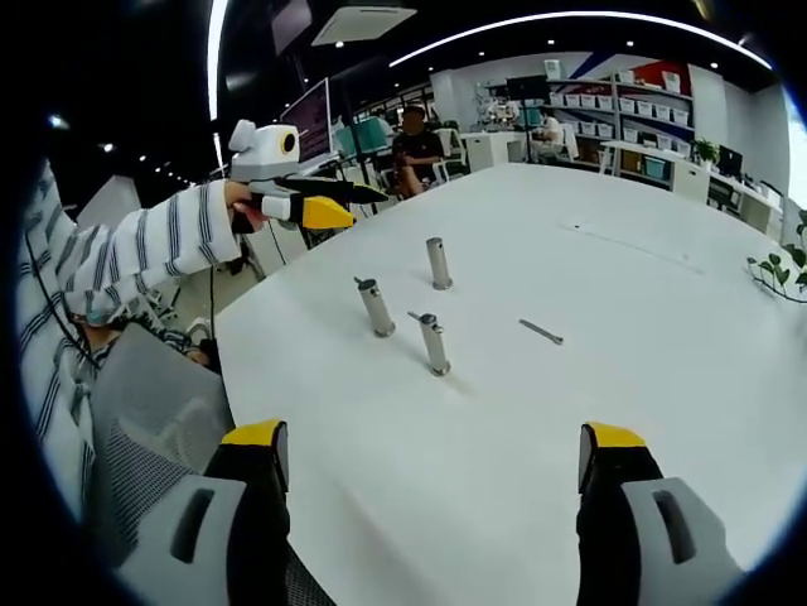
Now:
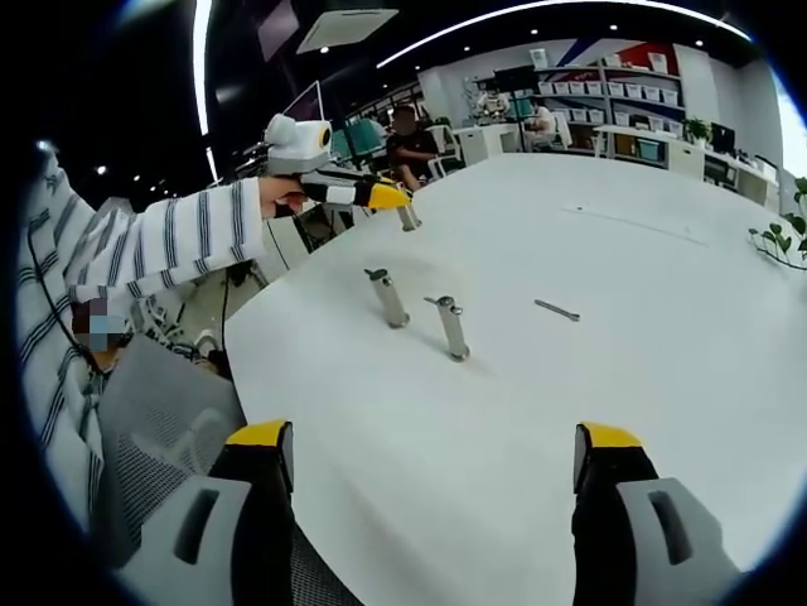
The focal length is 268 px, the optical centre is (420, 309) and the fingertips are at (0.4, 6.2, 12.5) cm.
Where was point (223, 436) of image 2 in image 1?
[215, 430]
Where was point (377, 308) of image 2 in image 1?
[364, 317]
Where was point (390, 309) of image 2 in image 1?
[376, 319]
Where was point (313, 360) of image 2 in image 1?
[299, 364]
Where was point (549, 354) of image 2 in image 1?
[529, 375]
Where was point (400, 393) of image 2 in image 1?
[381, 403]
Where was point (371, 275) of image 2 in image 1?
[360, 285]
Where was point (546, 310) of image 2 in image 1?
[531, 331]
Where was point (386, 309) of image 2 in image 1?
[372, 319]
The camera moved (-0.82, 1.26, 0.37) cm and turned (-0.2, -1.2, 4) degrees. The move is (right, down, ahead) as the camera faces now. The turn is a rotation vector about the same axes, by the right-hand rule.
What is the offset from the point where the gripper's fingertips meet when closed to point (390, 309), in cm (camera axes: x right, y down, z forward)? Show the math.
Same point in image 1: (376, 319)
Lens distortion: small
With the camera's turn undone = (376, 319) rotated by (0.2, 1.2, -4) degrees = (383, 321)
Parallax in y = 321 - 309 = 12 px
Pixels from centre = 321 - 309 = 12 px
Depth = (focal length · move down - pixels from centre · move ahead) / parallax = (268 · 1.26 - 12 · 0.37) / 12 = (337.68 - 4.44) / 12 = 333.24 / 12 = 27.8 cm
Right of the camera = (x - centre x) · depth / focal length = (390 - 420) · 27.8 / 268 = -3.1 cm
Down from the camera = (y - centre y) · depth / focal length = (309 - 309) · 27.8 / 268 = 0.0 cm
From the fingertips = (right, down, depth) - fingertips = (-3.1, 0.0, 27.8) - (0.4, 6.2, 12.5) = (-3.5, -6.2, 15.3) cm
If I closed now, would that point be between the fingertips? no
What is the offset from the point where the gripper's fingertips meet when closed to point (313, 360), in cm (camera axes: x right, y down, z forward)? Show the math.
Same point in image 1: (299, 364)
Lens distortion: small
With the camera's turn undone = (299, 364) rotated by (0.2, 1.2, -4) degrees = (310, 371)
Parallax in y = 371 - 360 = 11 px
Pixels from centre = 371 - 309 = 62 px
Depth = (focal length · move down - pixels from centre · move ahead) / parallax = (268 · 1.26 - 62 · 0.37) / 11 = (337.68 - 22.94) / 11 = 314.74 / 11 = 28.6 cm
Right of the camera ≈ -12.3 cm
Down from the camera ≈ 5.9 cm
From the fingertips = (right, down, depth) - fingertips = (-12.3, 5.9, 28.6) - (0.4, 6.2, 12.5) = (-12.7, -0.3, 16.1) cm
If I closed now, would that point be between the fingertips? no
